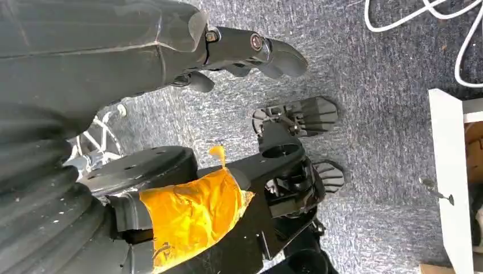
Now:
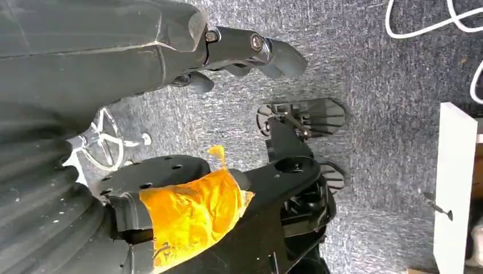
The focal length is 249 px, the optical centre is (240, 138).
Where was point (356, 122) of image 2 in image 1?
[349, 117]
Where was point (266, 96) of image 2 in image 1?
[260, 100]
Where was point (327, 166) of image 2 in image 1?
[326, 164]
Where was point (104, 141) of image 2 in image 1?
[108, 159]
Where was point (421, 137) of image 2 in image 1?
[414, 125]
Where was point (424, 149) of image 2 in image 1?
[419, 138]
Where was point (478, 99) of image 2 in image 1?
[464, 82]
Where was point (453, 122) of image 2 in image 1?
[441, 106]
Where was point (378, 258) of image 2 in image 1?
[388, 256]
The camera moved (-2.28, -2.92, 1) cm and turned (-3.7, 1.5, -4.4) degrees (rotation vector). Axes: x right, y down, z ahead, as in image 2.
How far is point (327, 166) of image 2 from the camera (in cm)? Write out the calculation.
In image 1: (326, 164)
Lens distortion: small
Corrected for the turn = (326, 164) rotated by (3.7, -1.5, 4.4) degrees = (317, 154)
Parallax in y = 154 - 166 = -12 px
Pixels from centre = 154 - 138 = 16 px
Depth = (focal length * move down - pixels from centre * move ahead) / parallax = (249 * (-2.92) - 16 * 1) / (-12) = (-727.08 - 16) / (-12) = -743.08 / (-12) = 61.9 cm
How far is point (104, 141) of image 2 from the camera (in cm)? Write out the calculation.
In image 1: (108, 159)
Lens distortion: small
Corrected for the turn = (108, 159) rotated by (3.7, -1.5, 4.4) degrees = (99, 133)
Parallax in y = 133 - 141 = -8 px, too small to triangulate
Depth by eye: about 98.8 cm
